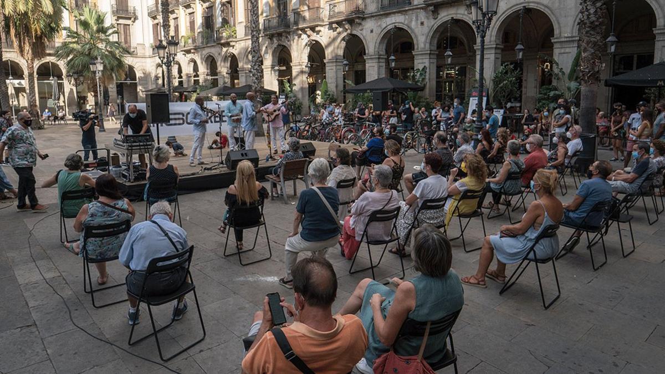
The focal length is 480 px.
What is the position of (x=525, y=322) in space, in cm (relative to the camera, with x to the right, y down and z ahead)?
(168, 118, 416)

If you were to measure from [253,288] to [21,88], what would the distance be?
41733mm

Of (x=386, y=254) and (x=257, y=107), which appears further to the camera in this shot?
(x=257, y=107)

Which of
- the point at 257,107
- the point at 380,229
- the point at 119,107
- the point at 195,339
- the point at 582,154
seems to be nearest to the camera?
the point at 195,339

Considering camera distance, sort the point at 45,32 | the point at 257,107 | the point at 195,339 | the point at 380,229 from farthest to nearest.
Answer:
the point at 45,32 → the point at 257,107 → the point at 380,229 → the point at 195,339

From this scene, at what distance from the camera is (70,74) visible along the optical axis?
107 feet

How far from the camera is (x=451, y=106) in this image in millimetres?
19938

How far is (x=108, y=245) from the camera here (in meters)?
4.59

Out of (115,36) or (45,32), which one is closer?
(45,32)

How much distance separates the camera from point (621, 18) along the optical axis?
19.6m

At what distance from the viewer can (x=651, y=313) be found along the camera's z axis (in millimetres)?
4332

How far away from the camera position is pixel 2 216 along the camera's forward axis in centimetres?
791

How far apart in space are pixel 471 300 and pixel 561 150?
5.43 m

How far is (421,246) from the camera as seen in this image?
2.73 metres

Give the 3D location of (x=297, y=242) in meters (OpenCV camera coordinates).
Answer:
(-0.34, 0.55, 4.77)

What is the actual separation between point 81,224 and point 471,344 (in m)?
3.72

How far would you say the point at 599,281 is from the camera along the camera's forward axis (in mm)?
5074

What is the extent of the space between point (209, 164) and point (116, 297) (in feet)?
22.7

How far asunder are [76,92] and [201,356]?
140 feet

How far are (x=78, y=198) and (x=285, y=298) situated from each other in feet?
10.6

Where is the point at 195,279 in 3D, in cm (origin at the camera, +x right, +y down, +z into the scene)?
(-148, 101, 521)

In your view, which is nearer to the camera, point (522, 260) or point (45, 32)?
point (522, 260)

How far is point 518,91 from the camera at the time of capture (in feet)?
71.4
